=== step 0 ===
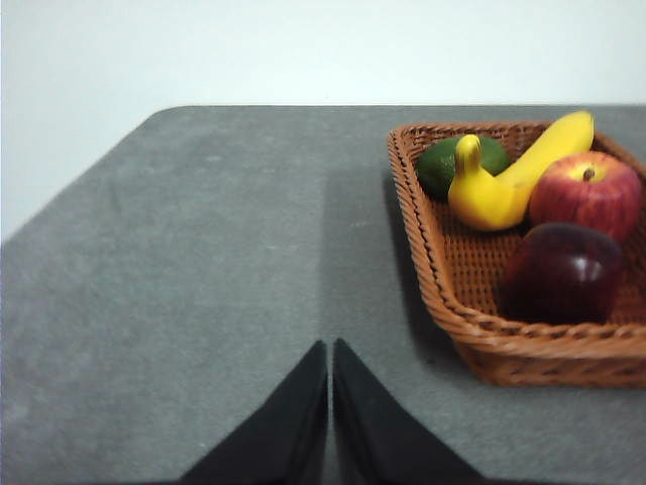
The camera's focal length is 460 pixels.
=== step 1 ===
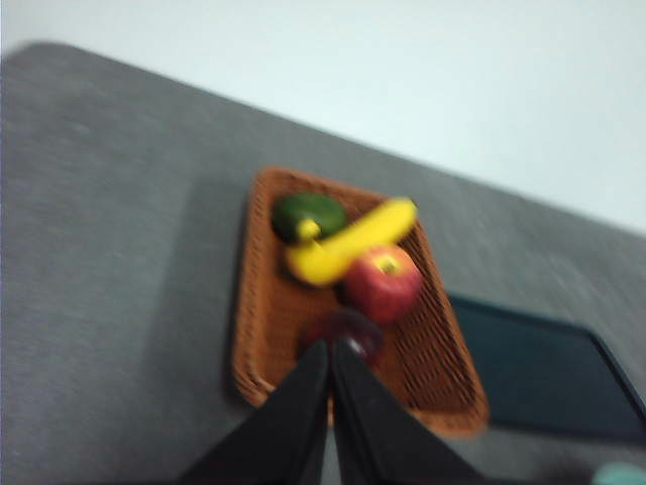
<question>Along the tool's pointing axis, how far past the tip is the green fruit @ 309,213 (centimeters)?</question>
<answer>Roughly 33.9 centimetres</answer>
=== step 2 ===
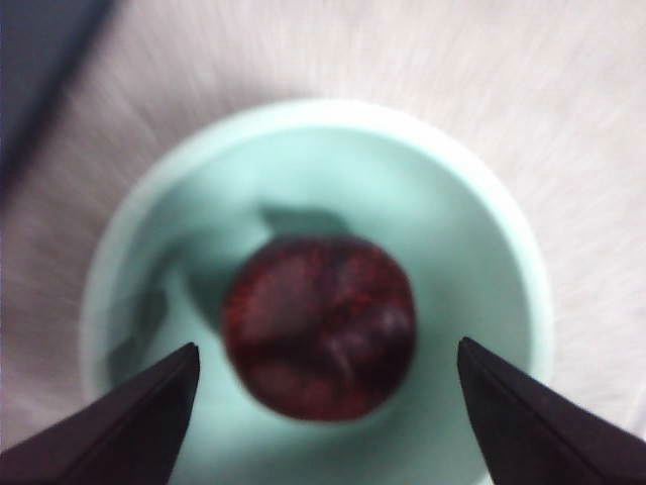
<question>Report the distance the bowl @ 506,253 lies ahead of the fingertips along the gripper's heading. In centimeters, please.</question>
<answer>Roughly 1.7 centimetres</answer>
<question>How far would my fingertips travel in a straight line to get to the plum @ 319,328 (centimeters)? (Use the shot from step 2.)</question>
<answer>Roughly 1.1 centimetres</answer>
